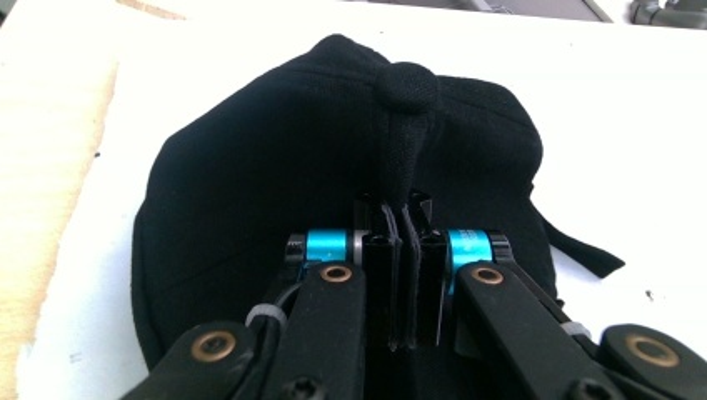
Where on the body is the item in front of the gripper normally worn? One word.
Head
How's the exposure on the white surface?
Very bright, close to washed out
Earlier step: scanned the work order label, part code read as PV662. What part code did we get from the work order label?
PV662
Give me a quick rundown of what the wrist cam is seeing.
A black fabric cap is lying on a white surface, with a black two-finger gripper reaching in from the bottom of the frame. The gripper has bright blue cylindrical parts on both sides, and its fingers are at the cap's middle. A strip of light wood-coloured surface shows on the left.
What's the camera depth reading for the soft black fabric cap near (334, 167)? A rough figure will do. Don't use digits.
five inches
